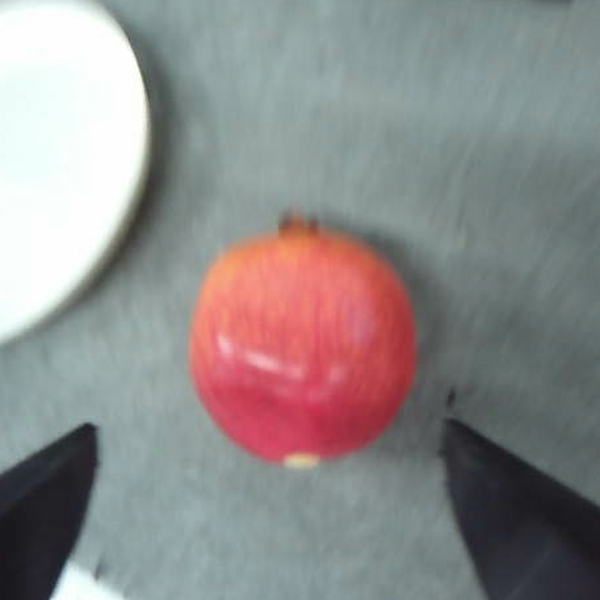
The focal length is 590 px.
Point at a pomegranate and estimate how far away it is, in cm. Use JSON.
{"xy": [302, 334], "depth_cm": 16.8}
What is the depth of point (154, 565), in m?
0.24
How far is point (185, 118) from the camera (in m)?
0.29
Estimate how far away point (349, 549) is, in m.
0.22
